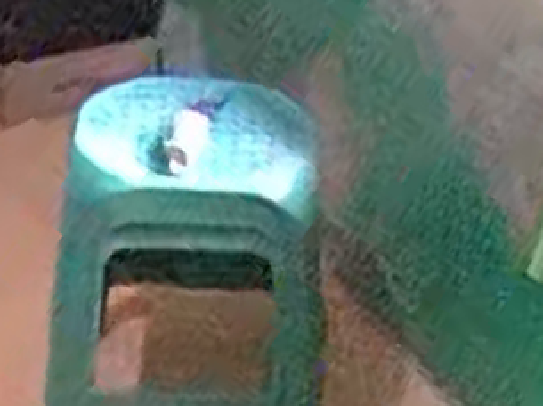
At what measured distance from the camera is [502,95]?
1.66 m

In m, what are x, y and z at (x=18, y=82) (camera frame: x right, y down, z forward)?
(-0.450, -0.216, 2.296)

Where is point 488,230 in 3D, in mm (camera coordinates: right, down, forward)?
(306, 39, 1767)

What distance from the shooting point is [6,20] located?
2.28 meters

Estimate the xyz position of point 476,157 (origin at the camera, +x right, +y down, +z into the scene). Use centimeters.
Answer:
(28.5, -6.3, 174.6)

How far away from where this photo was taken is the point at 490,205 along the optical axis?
1.76 m

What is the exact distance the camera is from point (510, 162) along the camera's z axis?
1.70m

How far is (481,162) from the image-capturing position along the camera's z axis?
1743mm

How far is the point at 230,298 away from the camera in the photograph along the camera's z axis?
1.94 metres

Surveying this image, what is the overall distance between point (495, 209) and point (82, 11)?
87.5 cm

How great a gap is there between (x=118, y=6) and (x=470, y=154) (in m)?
0.77

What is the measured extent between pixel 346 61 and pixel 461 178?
0.29m

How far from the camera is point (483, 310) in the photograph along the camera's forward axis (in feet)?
5.88

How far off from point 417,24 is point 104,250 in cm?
53.3

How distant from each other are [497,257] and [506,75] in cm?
26.7

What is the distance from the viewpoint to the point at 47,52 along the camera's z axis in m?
2.29

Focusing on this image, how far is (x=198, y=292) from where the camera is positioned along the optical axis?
77.74 inches
